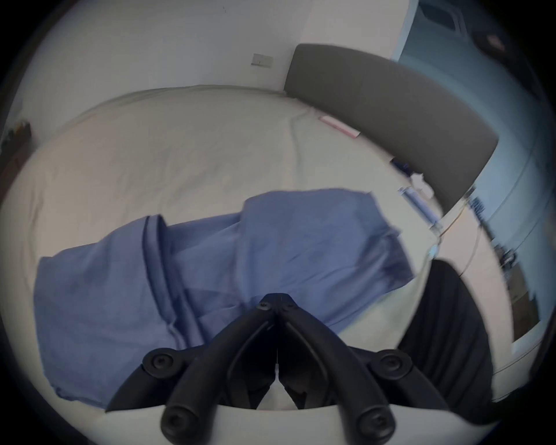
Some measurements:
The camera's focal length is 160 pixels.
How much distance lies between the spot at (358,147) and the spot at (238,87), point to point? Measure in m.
0.934
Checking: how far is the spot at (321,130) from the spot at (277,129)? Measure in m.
0.238
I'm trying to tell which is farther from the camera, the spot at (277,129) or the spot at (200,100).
spot at (200,100)
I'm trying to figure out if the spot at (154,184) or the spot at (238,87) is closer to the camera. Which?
spot at (154,184)
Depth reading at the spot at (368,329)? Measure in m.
0.155
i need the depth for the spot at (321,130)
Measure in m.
0.552
